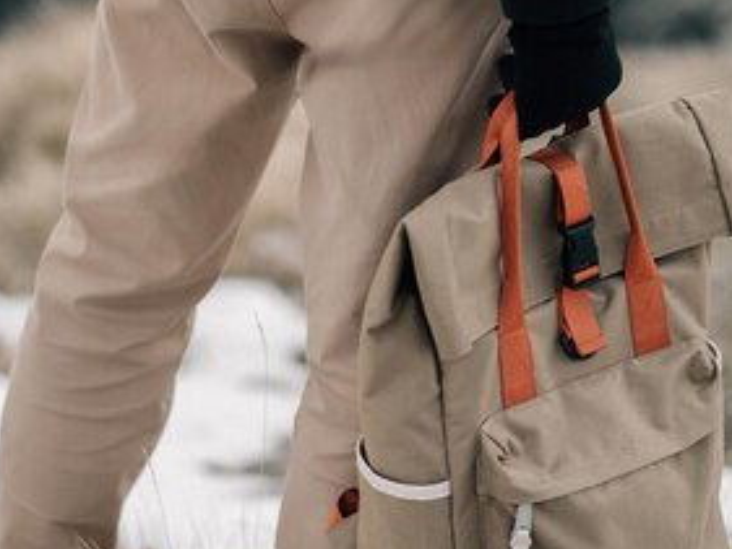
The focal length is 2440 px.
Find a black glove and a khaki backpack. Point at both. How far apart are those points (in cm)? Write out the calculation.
Black glove: pixel (558, 71), depth ~ 214.6 cm
Khaki backpack: pixel (548, 399), depth ~ 221.7 cm
Difference in the image plane ~ 29.4 cm
Depth difference = 221.7 - 214.6 = 7.1 cm
Distance = sqrt(difference in the image plane**2 + depth difference**2) = sqrt(29.4**2 + 7.1**2) = 30.2 cm
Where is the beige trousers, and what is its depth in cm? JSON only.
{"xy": [186, 162], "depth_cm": 233.3}
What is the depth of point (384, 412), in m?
2.170
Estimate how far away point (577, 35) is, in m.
2.139
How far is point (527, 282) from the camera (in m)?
2.222
